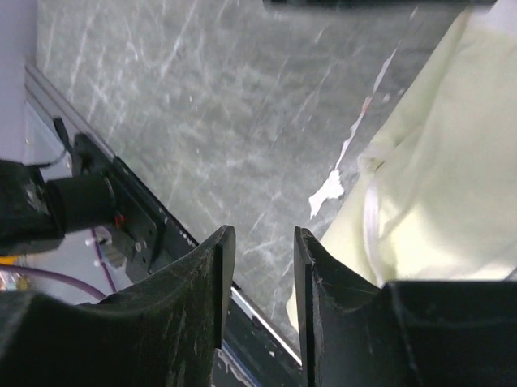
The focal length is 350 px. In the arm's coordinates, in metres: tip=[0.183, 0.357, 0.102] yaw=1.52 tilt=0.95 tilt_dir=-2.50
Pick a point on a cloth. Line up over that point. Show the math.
Cloth: at (490, 147)
Spot straight below the gripper: (361, 201)
Offset right in the image ≈ 0.065 m
Offset up in the image ≈ 0.035 m
Image right, in the arm's axes = (cos(yaw), sin(yaw)) = (cos(1.52), sin(1.52)) = (0.051, 0.999)
Image up, in the arm's axes = (-sin(yaw), cos(yaw)) = (-0.999, 0.051)
Move = offset right * image right + offset up * image up = 0.065 * (0.051, 0.999) + 0.035 * (-0.999, 0.051) = (-0.032, 0.067) m
New position = tip + move = (0.183, 0.357) + (-0.032, 0.067) = (0.151, 0.424) m
Distance to move = sqrt((-0.032)^2 + 0.067^2) = 0.074 m
Lined up before moving (within 0.02 m)? 0.074 >= 0.02, so no
